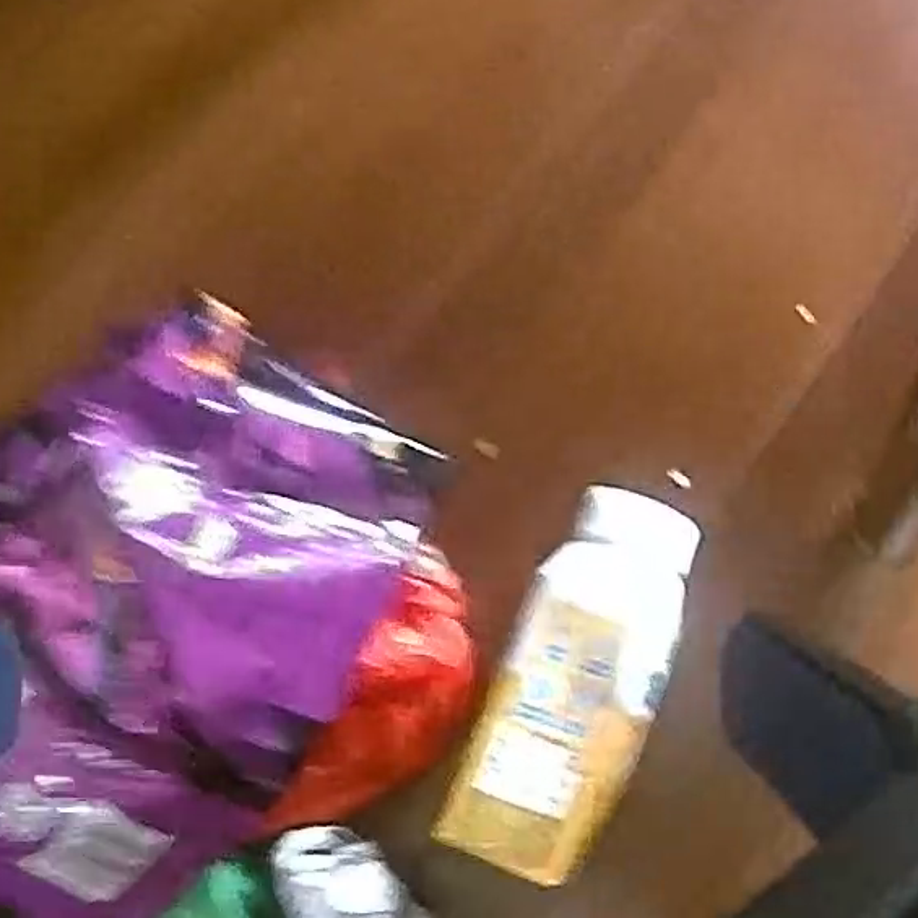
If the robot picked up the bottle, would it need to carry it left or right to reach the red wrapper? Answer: left
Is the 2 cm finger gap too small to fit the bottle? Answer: yes
